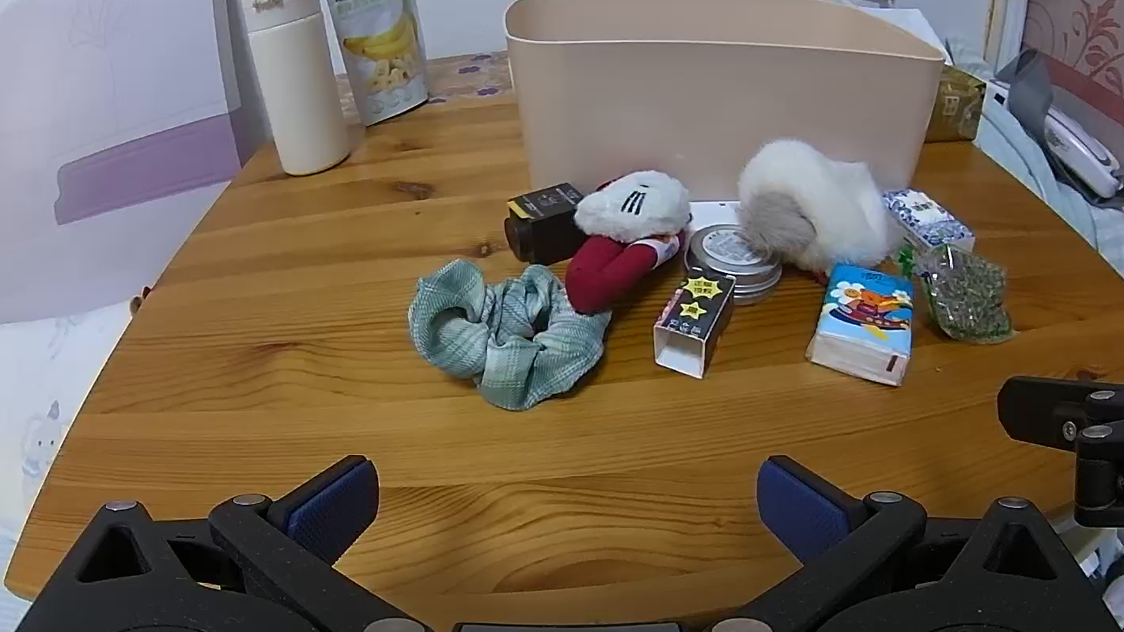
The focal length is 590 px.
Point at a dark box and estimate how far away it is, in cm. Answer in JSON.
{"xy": [543, 222], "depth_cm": 31.9}
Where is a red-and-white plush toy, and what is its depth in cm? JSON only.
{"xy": [626, 238], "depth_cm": 29.1}
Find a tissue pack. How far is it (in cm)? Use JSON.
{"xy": [864, 325], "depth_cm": 25.1}
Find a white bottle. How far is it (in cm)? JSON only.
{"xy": [294, 72], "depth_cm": 40.4}
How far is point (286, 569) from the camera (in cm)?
7.2
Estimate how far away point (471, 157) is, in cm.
46.1
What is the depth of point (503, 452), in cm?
23.7
